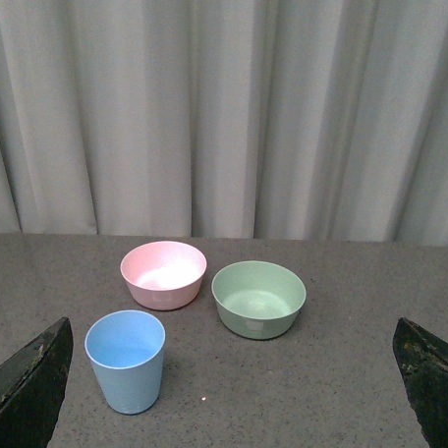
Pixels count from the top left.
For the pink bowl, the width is 120 mm.
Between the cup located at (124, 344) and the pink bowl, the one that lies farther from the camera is the pink bowl.
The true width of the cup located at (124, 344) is 69 mm.
